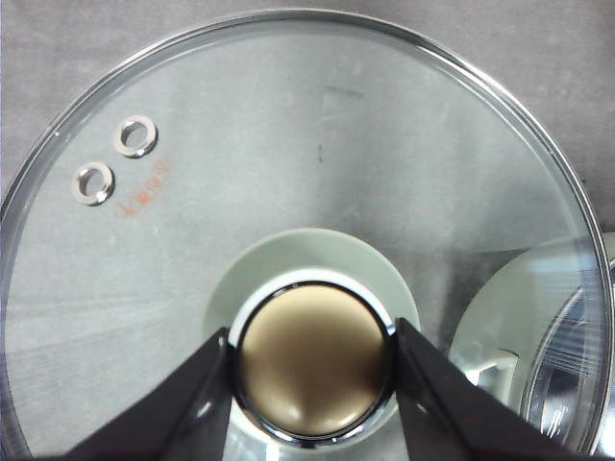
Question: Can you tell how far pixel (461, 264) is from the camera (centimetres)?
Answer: 38.6 cm, roughly.

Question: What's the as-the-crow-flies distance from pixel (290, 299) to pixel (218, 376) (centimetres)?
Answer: Estimated: 2.5 cm.

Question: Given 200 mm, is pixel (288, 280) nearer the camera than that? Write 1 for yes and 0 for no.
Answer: 1

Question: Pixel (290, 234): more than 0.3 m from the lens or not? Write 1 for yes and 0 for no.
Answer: 0

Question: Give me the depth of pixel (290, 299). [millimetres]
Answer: Estimated at 112 mm.

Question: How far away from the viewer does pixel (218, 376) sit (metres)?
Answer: Pixel (218, 376) sits about 0.101 m away.

